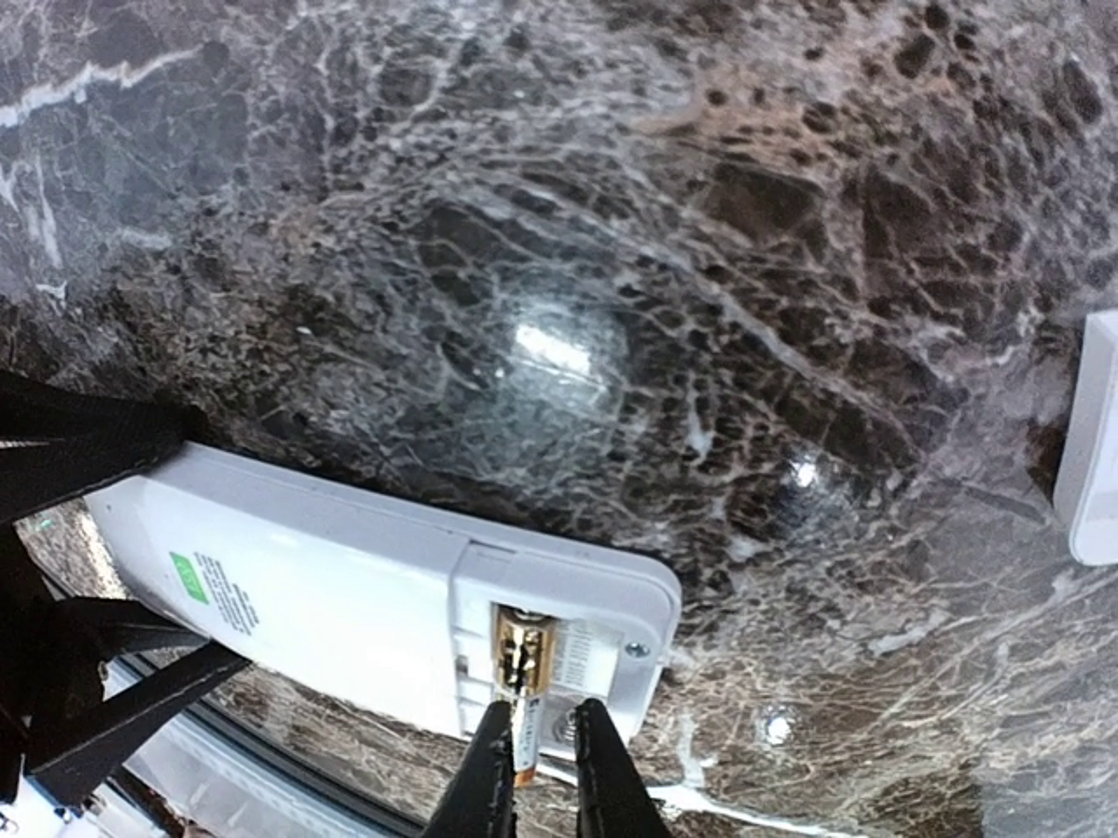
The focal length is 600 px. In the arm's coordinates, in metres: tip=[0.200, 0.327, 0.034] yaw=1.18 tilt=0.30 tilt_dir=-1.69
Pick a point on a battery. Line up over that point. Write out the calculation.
Battery: pixel (526, 655)
Going straight down, the gripper lands at: (553, 698)
Offset right in the image ≈ -0.005 m
Offset up in the image ≈ 0.011 m
Image right, in the arm's axes = (cos(yaw), sin(yaw)) = (cos(1.18), sin(1.18)) = (0.381, 0.925)
Image up, in the arm's axes = (-sin(yaw), cos(yaw)) = (-0.925, 0.381)
Move = offset right * image right + offset up * image up = -0.005 * (0.381, 0.925) + 0.011 * (-0.925, 0.381) = (-0.012, 0.000) m
Target = tip + move = (0.200, 0.327) + (-0.012, 0.000) = (0.188, 0.327) m
Length of the move = sqrt((-0.012)^2 + 0.000^2) = 0.012 m
Lined up to begin with (within 0.02 m)? 0.012 < 0.02, so yes
